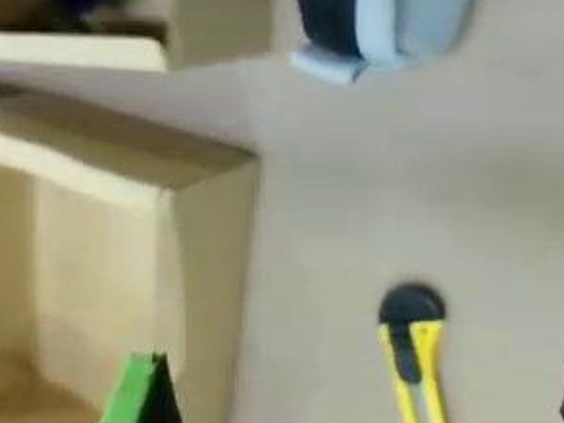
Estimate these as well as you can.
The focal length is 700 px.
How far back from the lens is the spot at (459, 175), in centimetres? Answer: 33.7 cm
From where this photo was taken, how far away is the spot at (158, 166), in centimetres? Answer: 35.3 cm
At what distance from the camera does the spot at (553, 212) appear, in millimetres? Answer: 318 mm
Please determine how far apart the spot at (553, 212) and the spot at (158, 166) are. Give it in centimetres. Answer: 19.7 cm
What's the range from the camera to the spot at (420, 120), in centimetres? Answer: 33.9 cm
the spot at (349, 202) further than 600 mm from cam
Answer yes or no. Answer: No
